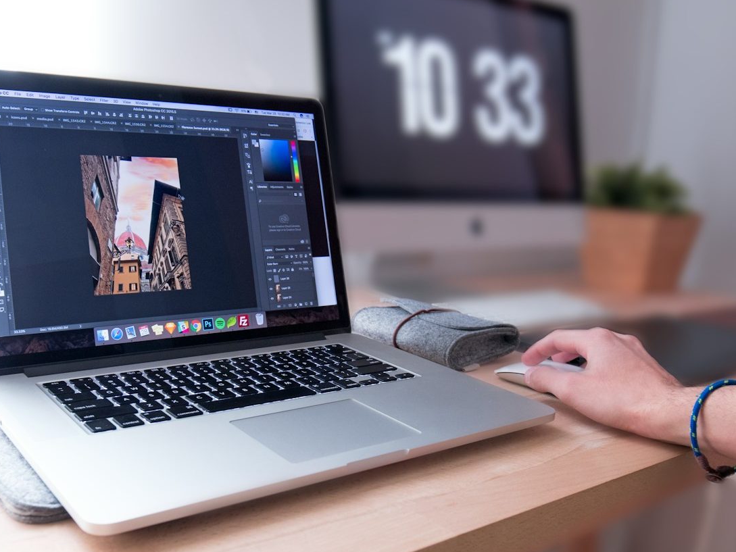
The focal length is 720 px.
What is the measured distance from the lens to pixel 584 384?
0.63 meters

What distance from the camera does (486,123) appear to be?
4.25 feet

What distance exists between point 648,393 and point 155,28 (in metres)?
0.78

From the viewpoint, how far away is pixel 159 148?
0.63 meters

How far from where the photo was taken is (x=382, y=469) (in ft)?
1.62

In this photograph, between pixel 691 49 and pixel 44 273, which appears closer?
pixel 44 273

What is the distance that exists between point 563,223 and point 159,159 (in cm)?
97

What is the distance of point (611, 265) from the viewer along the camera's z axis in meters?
1.54

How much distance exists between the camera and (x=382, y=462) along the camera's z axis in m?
0.47

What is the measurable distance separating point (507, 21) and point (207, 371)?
101cm

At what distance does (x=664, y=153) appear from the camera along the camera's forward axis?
1.97 m

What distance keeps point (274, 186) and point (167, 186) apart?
0.39 feet

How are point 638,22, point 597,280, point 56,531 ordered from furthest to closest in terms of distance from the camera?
point 638,22 > point 597,280 > point 56,531

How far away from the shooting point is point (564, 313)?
1175 mm

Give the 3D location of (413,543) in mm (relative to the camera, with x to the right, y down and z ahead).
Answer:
(24, 147, 400)

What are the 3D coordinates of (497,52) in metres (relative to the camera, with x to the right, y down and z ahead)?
(0.23, -0.40, 1.31)

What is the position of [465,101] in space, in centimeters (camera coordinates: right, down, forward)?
(17, -30, 126)

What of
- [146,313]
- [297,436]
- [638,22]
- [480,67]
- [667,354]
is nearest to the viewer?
[297,436]

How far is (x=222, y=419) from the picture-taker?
0.49 m

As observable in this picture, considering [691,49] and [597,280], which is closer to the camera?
[597,280]

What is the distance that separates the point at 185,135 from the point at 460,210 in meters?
0.66

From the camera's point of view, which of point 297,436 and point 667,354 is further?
point 667,354

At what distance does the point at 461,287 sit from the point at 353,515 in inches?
35.5
